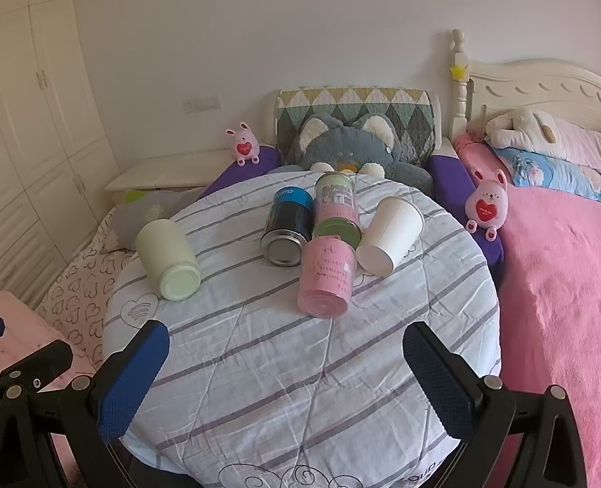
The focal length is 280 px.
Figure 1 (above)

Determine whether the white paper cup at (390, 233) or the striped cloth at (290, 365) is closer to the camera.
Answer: The striped cloth
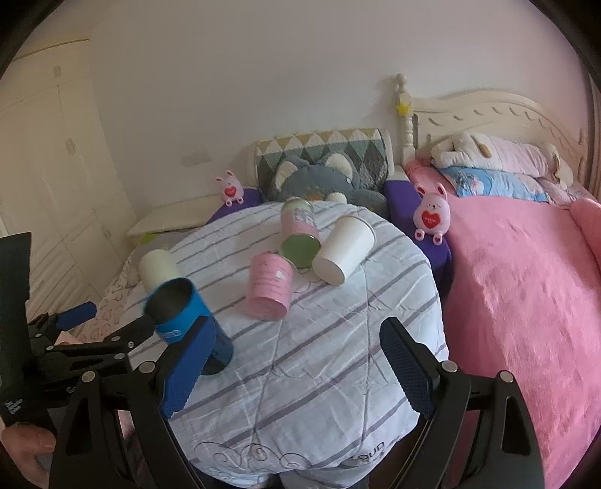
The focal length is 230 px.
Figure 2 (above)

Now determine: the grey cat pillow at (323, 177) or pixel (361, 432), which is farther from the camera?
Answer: The grey cat pillow at (323, 177)
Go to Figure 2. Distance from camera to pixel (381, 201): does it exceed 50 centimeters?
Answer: Yes
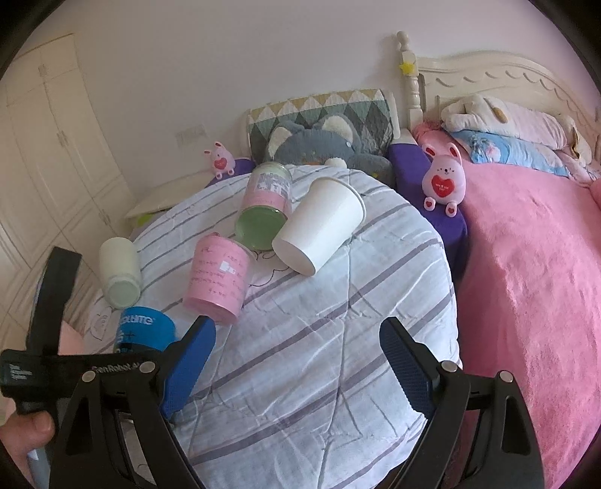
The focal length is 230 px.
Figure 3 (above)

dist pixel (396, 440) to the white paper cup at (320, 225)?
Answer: 19.2 centimeters
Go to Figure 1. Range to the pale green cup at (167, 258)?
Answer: 32.4 centimeters
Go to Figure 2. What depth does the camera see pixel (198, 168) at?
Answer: 145.5 centimeters
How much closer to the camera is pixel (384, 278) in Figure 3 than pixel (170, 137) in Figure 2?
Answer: 112.8 centimeters
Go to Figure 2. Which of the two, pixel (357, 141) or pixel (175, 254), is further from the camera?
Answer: Pixel (357, 141)
